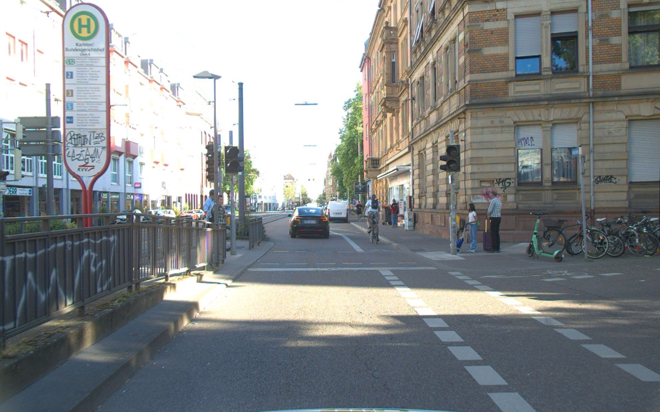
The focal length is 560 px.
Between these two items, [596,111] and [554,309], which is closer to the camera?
[554,309]

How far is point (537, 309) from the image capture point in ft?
25.3

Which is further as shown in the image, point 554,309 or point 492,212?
point 492,212

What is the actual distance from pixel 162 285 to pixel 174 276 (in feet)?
5.16

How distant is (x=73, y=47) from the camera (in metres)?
6.45

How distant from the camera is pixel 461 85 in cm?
2089

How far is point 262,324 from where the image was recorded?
697 centimetres

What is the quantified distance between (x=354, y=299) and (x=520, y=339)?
9.86ft

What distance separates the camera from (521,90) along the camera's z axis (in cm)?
1945

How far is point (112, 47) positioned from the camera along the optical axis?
263 inches

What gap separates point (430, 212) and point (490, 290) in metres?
17.7

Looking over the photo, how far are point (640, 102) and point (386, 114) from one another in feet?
84.7

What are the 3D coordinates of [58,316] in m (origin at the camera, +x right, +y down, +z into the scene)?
(-2.41, 0.95, 4.84)

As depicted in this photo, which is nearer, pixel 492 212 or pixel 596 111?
pixel 492 212

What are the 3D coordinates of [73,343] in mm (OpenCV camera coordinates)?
(-2240, 1147, 4737)

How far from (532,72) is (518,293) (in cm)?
1273

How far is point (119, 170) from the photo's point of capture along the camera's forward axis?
54.2 metres

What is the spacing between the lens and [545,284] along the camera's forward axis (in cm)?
999

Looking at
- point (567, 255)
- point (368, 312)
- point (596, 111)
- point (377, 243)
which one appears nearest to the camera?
point (368, 312)

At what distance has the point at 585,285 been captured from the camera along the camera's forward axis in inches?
384

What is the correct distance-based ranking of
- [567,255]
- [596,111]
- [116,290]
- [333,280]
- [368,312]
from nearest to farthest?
[116,290]
[368,312]
[333,280]
[567,255]
[596,111]

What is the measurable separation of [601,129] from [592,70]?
6.40 ft

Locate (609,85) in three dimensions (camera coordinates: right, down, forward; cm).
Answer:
(929, -379, 1883)
